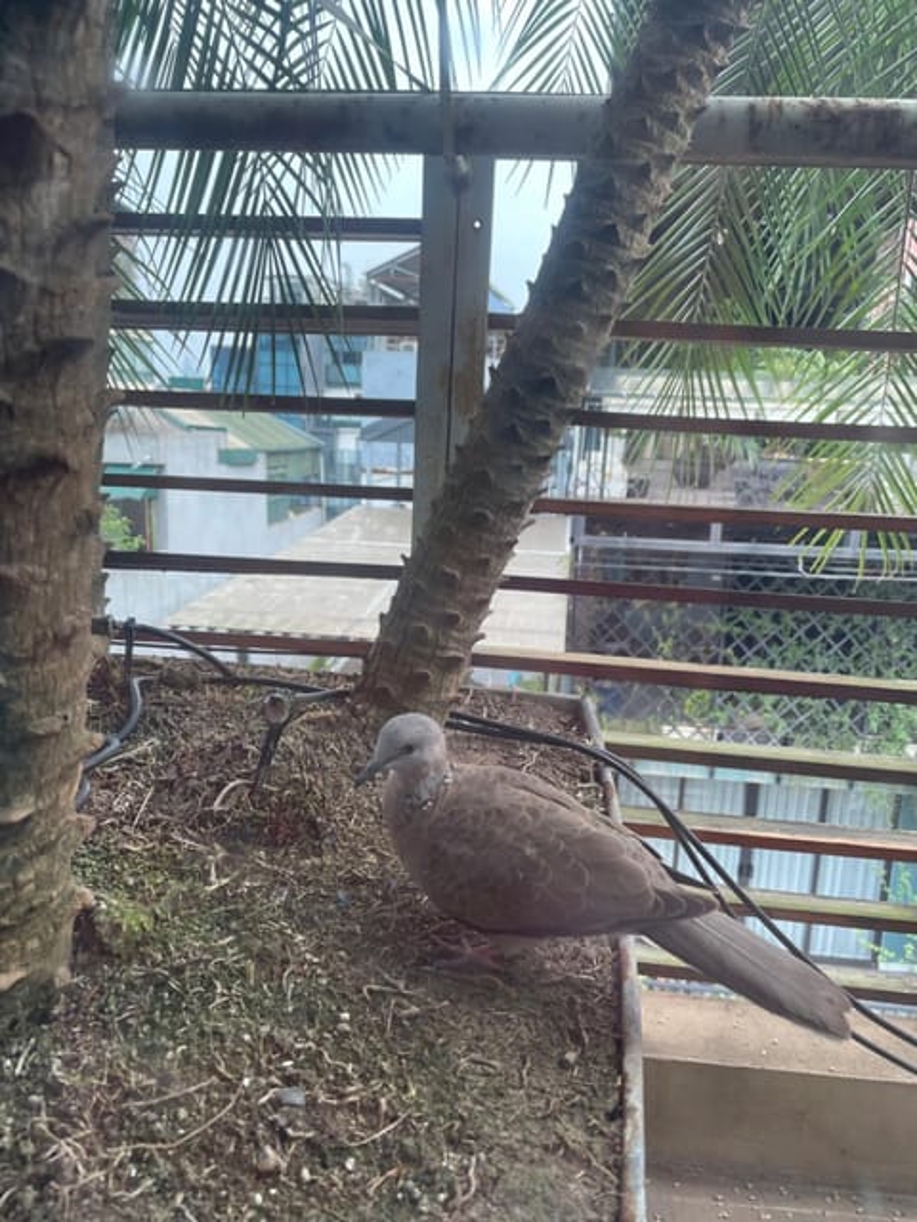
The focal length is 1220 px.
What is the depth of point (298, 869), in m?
0.81
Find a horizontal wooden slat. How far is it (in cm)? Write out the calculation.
Pixel: (268, 228)
Endpoints: (111, 224), (421, 228)
Apparent span = sqrt((421 - 111)^2 + (228 - 224)^2) = 310 px
Physical span: about 26.6 cm
Distance from the camera = focal length * physical span / apparent span = 1220 * 26.6 / 310 = 104.7 cm
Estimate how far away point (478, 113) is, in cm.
89.9
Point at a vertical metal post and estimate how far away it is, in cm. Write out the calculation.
Pixel: (451, 314)
Endpoints: (417, 535), (463, 161)
Apparent span = sqrt((463 - 417)^2 + (535 - 161)^2) = 377 px
Physical span: about 32.5 cm
Distance from the camera = focal length * physical span / apparent span = 1220 * 32.5 / 377 = 105.2 cm
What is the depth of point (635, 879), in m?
0.73
